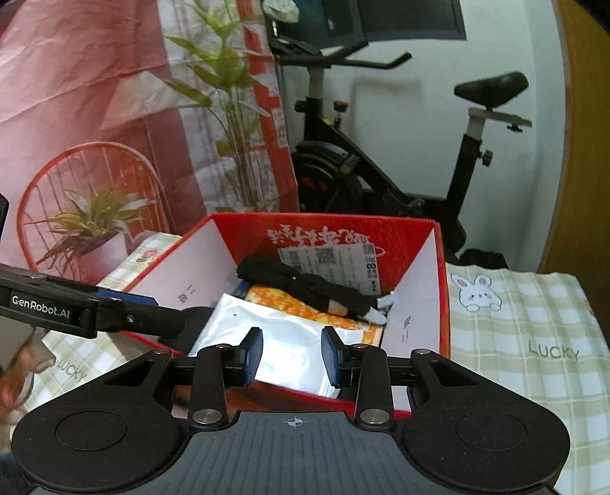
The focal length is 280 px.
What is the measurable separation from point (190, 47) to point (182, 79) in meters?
0.111

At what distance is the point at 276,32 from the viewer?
1127 mm

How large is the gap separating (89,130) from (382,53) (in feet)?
3.648

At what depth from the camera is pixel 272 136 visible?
3.053 feet

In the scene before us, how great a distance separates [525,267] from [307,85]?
1122 millimetres

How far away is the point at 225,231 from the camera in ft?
1.340

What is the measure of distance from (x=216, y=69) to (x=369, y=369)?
0.902 meters

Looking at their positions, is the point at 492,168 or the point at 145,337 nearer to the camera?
the point at 145,337

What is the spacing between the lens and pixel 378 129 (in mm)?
1114

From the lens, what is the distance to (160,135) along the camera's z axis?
64.0cm

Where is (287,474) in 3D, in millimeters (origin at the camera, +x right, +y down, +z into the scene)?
(-1, 36, 40)

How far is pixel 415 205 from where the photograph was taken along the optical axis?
0.747 m

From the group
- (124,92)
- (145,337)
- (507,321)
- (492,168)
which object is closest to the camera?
(145,337)

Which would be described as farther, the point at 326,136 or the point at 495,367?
the point at 326,136

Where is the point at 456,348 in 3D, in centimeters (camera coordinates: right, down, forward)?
(19.8, 9.9, 29.2)

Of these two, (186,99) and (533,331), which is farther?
(186,99)

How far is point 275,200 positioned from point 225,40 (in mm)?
605

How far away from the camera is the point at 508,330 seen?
11.38 inches

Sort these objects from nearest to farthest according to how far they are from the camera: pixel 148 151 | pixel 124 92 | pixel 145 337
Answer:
pixel 145 337 → pixel 124 92 → pixel 148 151

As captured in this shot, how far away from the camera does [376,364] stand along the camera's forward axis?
8.2 cm

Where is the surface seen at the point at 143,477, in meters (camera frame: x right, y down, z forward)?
(-0.027, 0.038, 0.035)

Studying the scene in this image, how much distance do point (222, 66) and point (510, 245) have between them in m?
1.292

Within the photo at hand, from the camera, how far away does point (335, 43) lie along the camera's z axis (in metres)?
1.081
